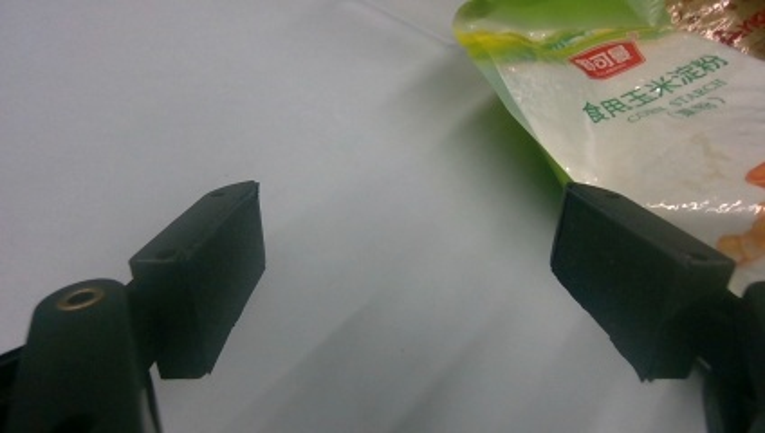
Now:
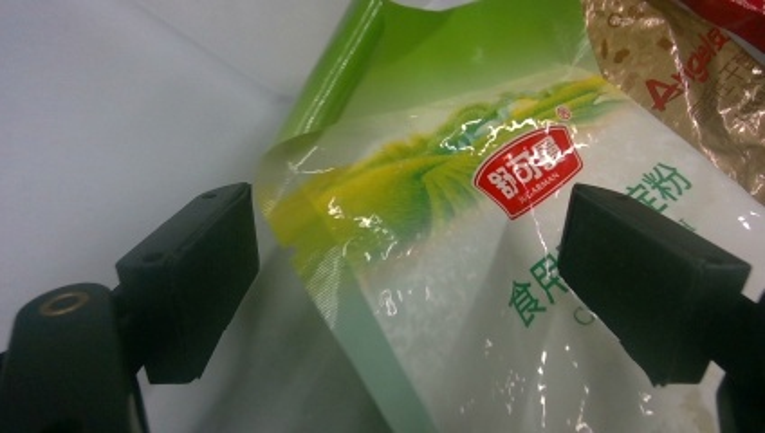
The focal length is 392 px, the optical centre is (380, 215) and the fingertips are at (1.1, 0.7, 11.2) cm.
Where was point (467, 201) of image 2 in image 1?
[560, 63]
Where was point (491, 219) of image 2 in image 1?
[576, 74]
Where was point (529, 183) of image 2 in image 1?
[604, 67]
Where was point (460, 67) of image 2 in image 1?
[559, 14]
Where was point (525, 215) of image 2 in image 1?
[599, 80]
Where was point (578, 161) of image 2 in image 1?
[641, 58]
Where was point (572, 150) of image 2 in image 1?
[638, 53]
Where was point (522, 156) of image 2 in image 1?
[600, 54]
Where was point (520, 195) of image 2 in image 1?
[597, 71]
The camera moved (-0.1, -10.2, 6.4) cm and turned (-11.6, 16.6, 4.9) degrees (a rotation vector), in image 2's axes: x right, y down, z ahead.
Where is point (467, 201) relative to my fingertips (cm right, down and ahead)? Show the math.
In image 1: (560, 63)
Lens distortion: small
With the camera's turn undone = (560, 63) rotated by (11.6, -16.6, -4.9) degrees = (430, -31)
Disparity in y = -31 - 201 = -232 px
Pixels from centre = -31 - 215 = -246 px
Depth = (focal length * move down - pixels from centre * move ahead) / disparity = (392 * (-10.2) - (-246) * 6.4) / (-232) = (-3998.4 - (-1574.4)) / (-232) = -2424 / (-232) = 10.4 cm
Right of the camera = (x - centre x) * depth / focal length = (467 - 380) * 10.4 / 392 = 2.3 cm
Down from the camera = (y - centre y) * depth / focal length = (201 - 215) * 10.4 / 392 = -0.4 cm
From the fingertips = (right, down, depth) - fingertips = (2.3, -0.4, 10.4) - (1.1, 0.7, 11.2) = (1.2, -1.1, -0.8) cm
Would the fingertips close on that exact spot? maybe
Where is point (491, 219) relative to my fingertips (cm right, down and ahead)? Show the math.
In image 1: (576, 74)
Lens distortion: small
With the camera's turn undone = (576, 74) rotated by (11.6, -16.6, -4.9) degrees = (445, -18)
Disparity in y = -18 - 219 = -237 px
Pixels from centre = -18 - 215 = -233 px
Depth = (focal length * move down - pixels from centre * move ahead) / disparity = (392 * (-10.2) - (-233) * 6.4) / (-237) = (-3998.4 - (-1491.2)) / (-237) = -2507.2 / (-237) = 10.6 cm
Right of the camera = (x - centre x) * depth / focal length = (491 - 380) * 10.6 / 392 = 3.0 cm
Down from the camera = (y - centre y) * depth / focal length = (219 - 215) * 10.6 / 392 = 0.1 cm
From the fingertips = (right, down, depth) - fingertips = (3.0, 0.1, 10.6) - (1.1, 0.7, 11.2) = (1.9, -0.6, -0.6) cm
Would the fingertips close on that exact spot? yes
